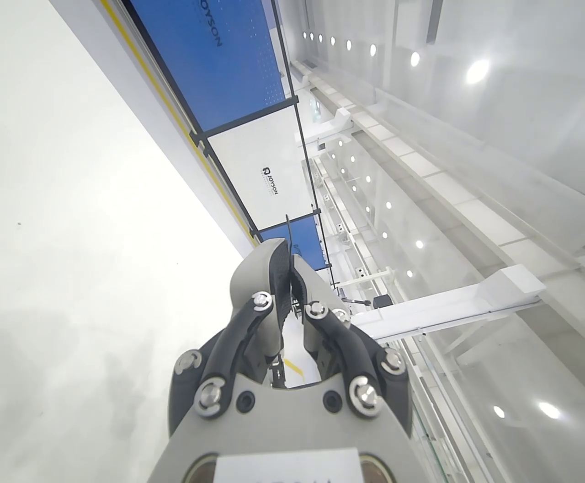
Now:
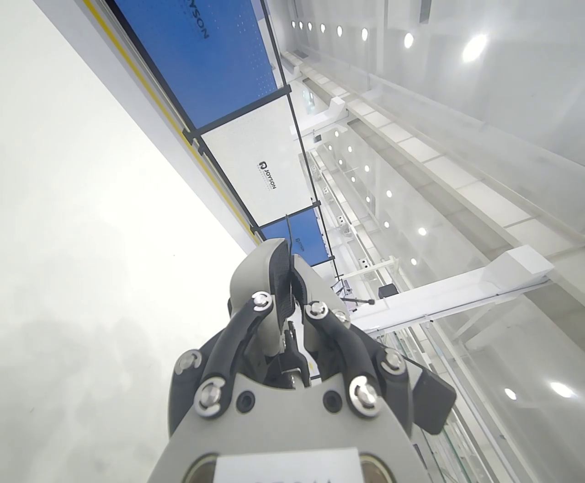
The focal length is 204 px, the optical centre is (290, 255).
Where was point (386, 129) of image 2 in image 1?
[389, 142]
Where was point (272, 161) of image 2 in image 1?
[276, 167]
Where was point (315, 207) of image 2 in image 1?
[315, 215]
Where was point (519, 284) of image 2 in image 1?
[511, 302]
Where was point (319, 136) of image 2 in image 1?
[323, 144]
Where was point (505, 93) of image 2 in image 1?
[507, 115]
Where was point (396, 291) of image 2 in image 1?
[390, 302]
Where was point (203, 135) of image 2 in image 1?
[209, 138]
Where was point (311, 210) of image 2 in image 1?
[311, 217]
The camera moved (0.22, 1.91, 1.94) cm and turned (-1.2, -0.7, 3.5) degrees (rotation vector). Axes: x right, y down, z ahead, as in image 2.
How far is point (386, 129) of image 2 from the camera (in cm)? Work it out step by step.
In image 1: (389, 142)
Lens distortion: small
With the camera's turn undone = (389, 142) rotated by (1.2, 0.7, -3.5) degrees = (386, 130)
Shift in y = 130 − 129 = 1 px, too small to triangulate
Depth ≈ 621.0 cm
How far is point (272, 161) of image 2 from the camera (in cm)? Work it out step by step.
In image 1: (276, 167)
Lens distortion: small
With the camera's turn undone = (276, 167) rotated by (1.2, 0.7, -3.5) degrees = (273, 163)
Shift in y = 163 − 161 = 2 px, too small to triangulate
Depth ≈ 226.5 cm
